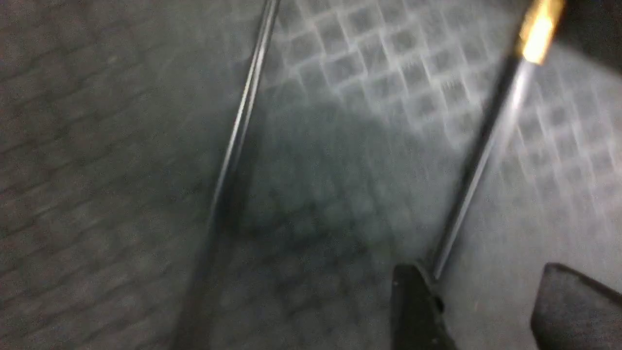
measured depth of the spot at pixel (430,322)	8.7 centimeters
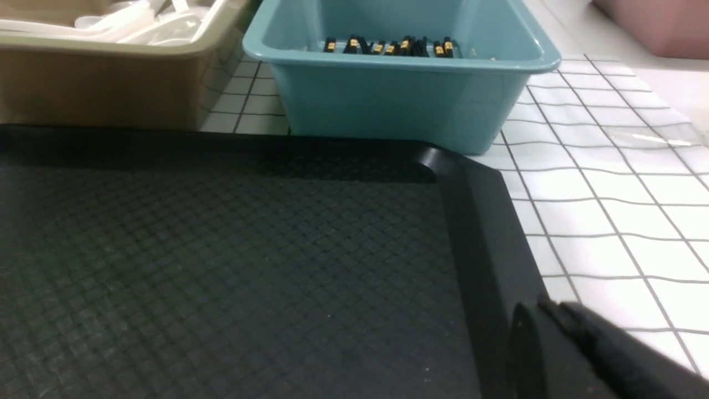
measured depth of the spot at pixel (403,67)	33.6 centimeters
